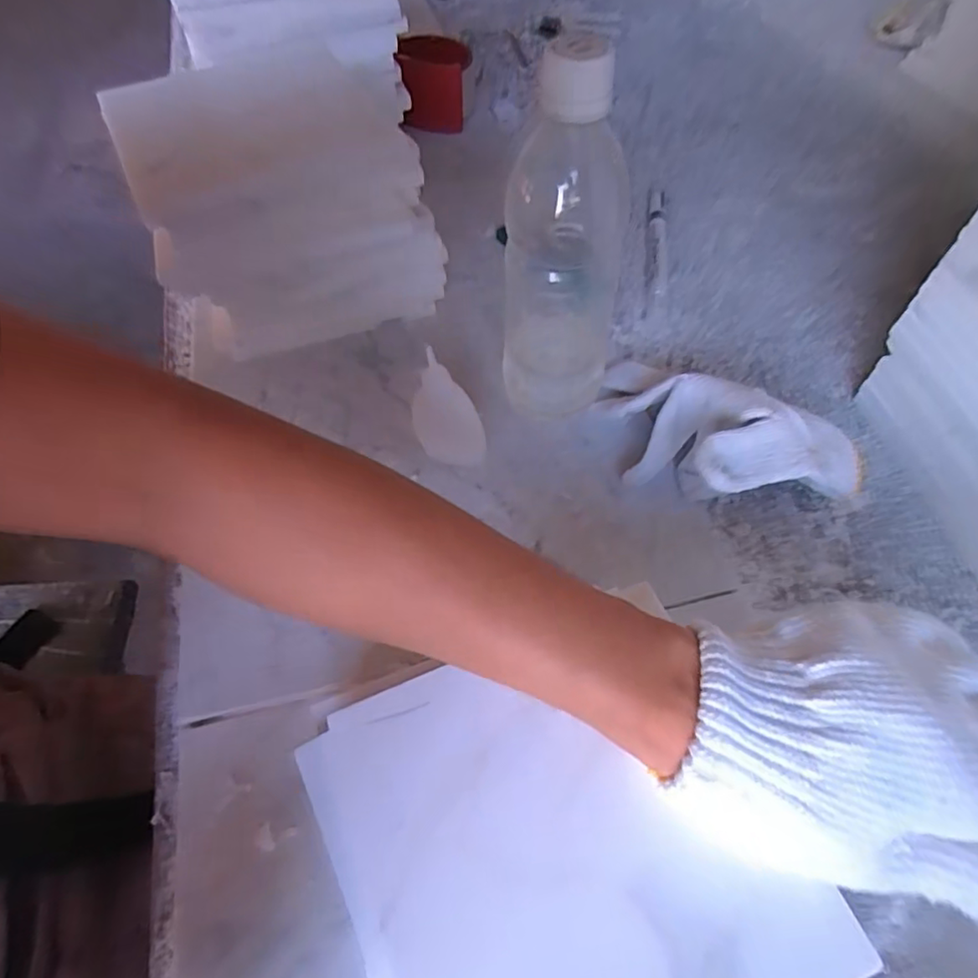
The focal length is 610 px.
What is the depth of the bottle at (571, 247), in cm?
33.6
